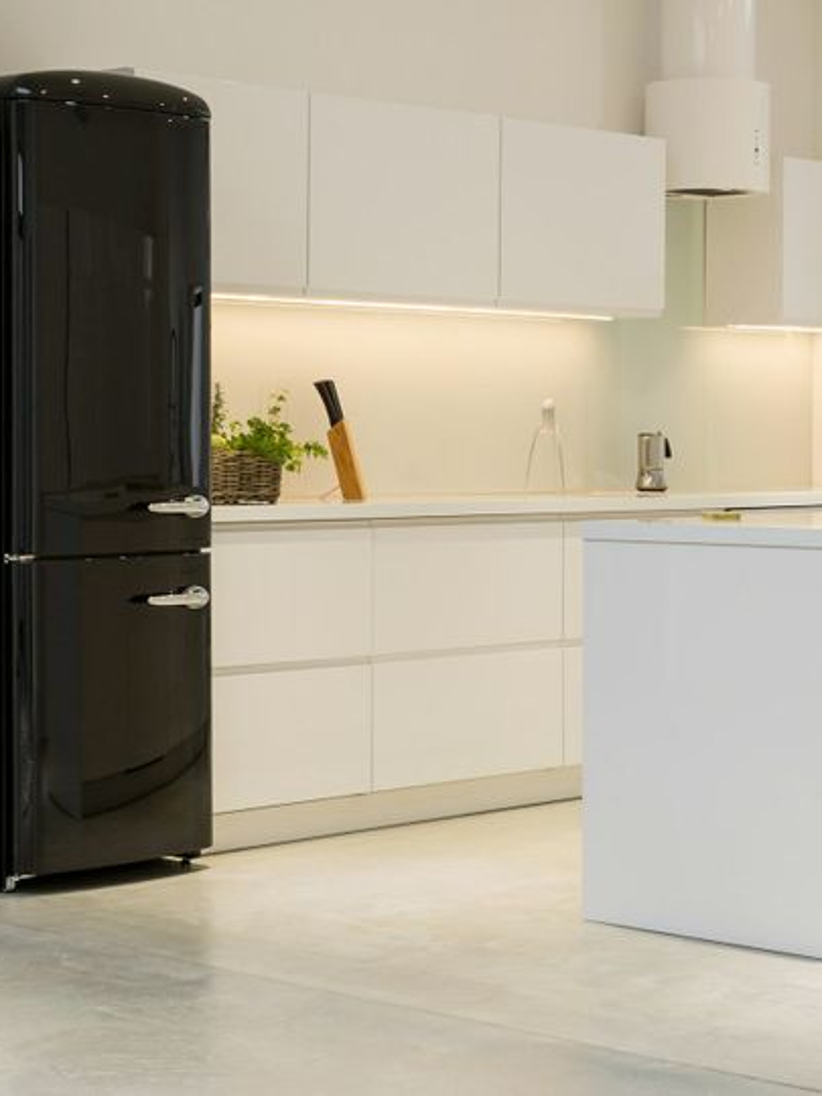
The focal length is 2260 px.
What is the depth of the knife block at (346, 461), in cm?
633.2
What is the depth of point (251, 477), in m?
5.99
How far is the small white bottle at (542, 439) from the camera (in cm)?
748.4
